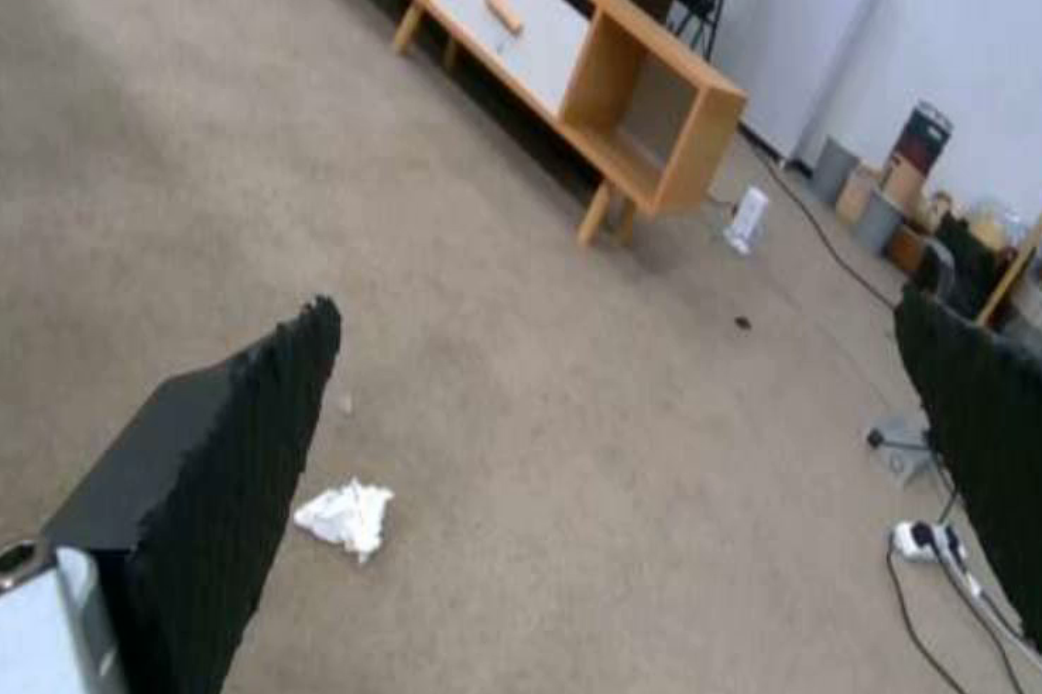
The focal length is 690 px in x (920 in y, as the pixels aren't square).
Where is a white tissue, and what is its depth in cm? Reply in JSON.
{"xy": [348, 518], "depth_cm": 71.9}
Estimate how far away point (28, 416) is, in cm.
63.7
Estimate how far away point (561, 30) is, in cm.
161.3
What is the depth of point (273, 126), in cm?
126.2
